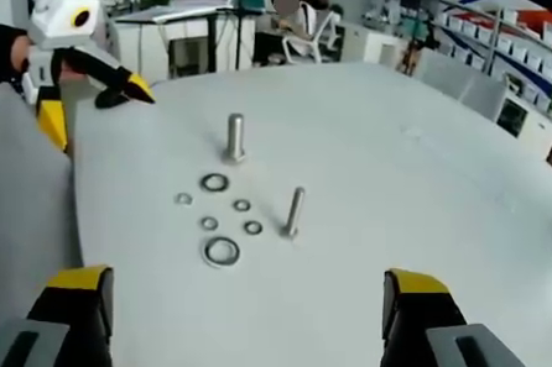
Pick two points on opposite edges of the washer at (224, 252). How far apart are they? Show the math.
Physical size ≈ 3.4 cm
Opposite edges: (203, 252), (239, 252)
Apparent size = 239 - 203 = 36 px
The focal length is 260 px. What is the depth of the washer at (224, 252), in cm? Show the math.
Depth = focal length · physical size / apparent size = 260 · 3.4 / 36 = 24.6 cm
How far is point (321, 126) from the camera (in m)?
0.452
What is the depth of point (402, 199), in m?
0.299
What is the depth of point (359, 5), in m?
4.053
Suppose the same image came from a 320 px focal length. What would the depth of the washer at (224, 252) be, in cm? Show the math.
Depth = focal length · physical size / apparent size = 320 · 3.4 / 36 = 30.2 cm
